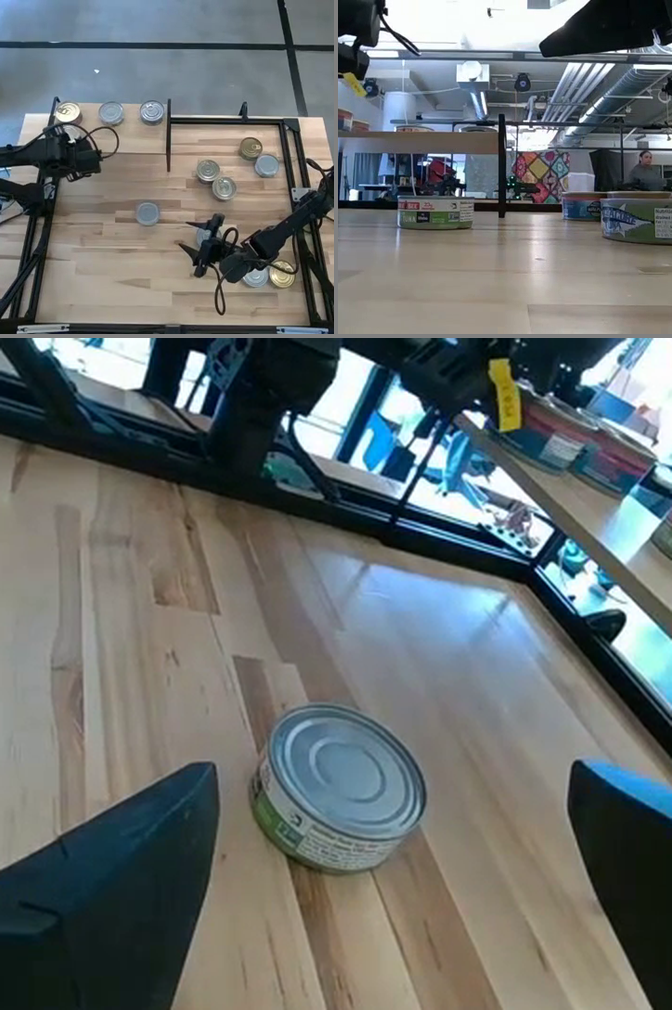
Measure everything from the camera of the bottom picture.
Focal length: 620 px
Width of the silver-topped tin @ <337, 788> please. A rough figure will do. Say it as you would aloud. -> eighty-one millimetres
Camera-to-silver-topped tin @ <337, 788> range? A rough figure will do. Say it as you would aloud. -> two hundred ninety-one millimetres
